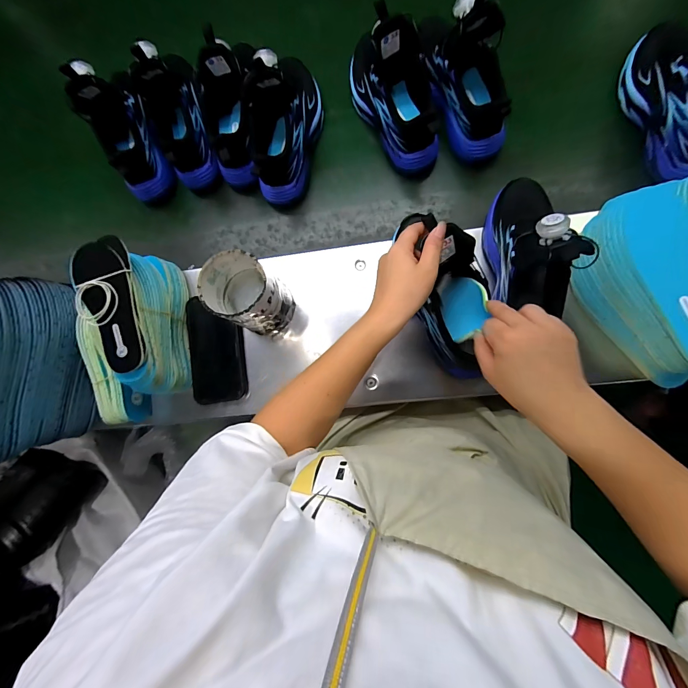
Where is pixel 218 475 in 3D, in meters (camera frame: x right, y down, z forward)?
(-0.100, 0.105, 0.263)

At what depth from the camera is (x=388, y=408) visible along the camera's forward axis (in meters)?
0.498

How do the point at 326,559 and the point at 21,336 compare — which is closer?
the point at 326,559

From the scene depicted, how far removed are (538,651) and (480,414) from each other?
336mm

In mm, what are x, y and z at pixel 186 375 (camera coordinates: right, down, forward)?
(-231, 46, 483)

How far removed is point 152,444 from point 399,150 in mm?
653

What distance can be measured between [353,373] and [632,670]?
0.246 meters

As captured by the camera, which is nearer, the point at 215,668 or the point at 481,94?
the point at 215,668

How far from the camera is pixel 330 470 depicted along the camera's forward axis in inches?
9.29

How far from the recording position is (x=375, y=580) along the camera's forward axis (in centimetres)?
18.4

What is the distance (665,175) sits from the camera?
450 millimetres

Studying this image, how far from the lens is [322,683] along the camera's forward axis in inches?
5.46

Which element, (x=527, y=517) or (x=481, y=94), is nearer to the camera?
(x=527, y=517)

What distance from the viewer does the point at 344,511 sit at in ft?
0.688

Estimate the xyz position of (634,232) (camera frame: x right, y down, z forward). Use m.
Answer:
(0.331, -0.128, 0.377)

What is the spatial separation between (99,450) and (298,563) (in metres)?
0.673

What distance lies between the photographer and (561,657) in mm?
159

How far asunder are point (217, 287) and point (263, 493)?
0.295m

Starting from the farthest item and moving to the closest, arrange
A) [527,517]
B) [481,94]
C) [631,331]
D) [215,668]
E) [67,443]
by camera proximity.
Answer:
[67,443], [481,94], [631,331], [527,517], [215,668]

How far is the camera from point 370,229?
1.680 ft

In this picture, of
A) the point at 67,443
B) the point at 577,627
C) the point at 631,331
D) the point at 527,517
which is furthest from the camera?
the point at 67,443

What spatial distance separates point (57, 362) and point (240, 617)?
46.9 centimetres

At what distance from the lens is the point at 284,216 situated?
1.756ft
